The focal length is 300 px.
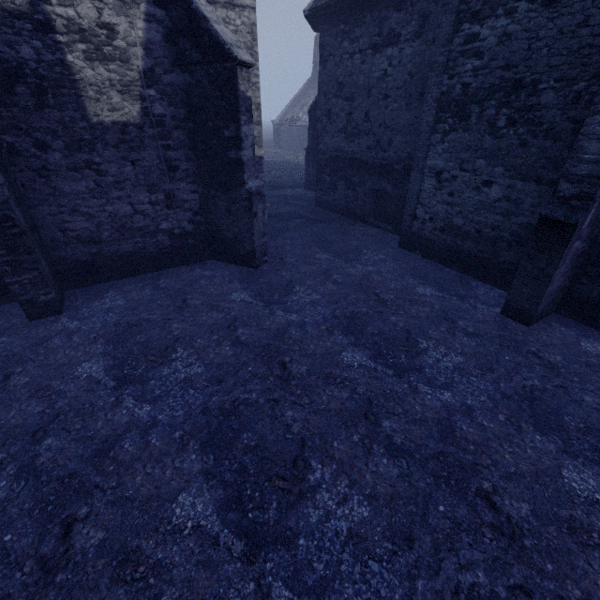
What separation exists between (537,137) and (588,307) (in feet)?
12.1

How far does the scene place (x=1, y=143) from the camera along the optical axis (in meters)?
5.93

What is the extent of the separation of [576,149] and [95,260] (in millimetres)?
10323

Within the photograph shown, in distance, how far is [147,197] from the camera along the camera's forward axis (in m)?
7.65

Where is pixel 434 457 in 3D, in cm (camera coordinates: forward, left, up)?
(393, -176, -206)

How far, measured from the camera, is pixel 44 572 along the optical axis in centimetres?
294

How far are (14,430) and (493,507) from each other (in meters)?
6.33

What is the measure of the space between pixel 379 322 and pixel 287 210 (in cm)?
928

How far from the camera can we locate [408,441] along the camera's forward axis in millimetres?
4121

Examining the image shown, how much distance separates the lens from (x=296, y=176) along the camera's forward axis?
20.8 meters

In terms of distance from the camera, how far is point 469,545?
3.12 metres

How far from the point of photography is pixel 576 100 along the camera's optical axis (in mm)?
5598

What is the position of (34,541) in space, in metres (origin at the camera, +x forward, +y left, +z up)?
(3.15, 2.79, -2.54)

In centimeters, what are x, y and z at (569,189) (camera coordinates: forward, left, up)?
(522, -469, 192)

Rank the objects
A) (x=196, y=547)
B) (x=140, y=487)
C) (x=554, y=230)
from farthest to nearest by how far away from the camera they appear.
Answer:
(x=554, y=230) > (x=140, y=487) > (x=196, y=547)

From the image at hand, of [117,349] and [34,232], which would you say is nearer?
[117,349]

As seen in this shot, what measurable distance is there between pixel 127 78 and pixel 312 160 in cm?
1180

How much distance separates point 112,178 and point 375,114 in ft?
27.9

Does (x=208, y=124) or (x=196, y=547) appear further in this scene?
(x=208, y=124)

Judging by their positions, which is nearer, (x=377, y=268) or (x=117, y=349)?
(x=117, y=349)

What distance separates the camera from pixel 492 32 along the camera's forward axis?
6395 mm

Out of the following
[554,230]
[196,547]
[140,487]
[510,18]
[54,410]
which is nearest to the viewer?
[196,547]

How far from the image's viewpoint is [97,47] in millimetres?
6023
